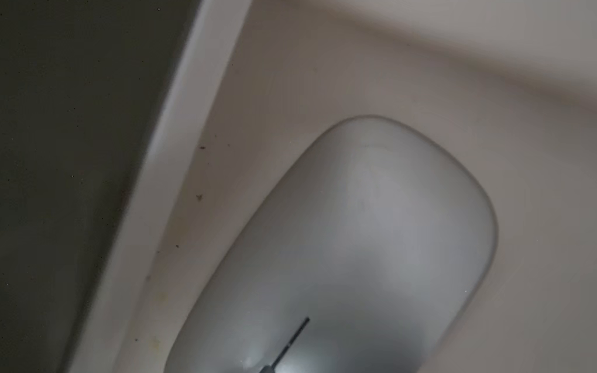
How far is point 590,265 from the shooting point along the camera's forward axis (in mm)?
118

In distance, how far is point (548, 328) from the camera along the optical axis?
0.407 ft

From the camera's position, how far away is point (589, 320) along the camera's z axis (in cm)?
12.0

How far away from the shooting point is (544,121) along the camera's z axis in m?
0.120

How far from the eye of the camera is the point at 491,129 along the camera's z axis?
0.124m

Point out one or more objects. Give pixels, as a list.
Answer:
- open drawer [565,28]
- silver mouse [340,302]

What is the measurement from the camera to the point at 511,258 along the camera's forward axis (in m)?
0.125
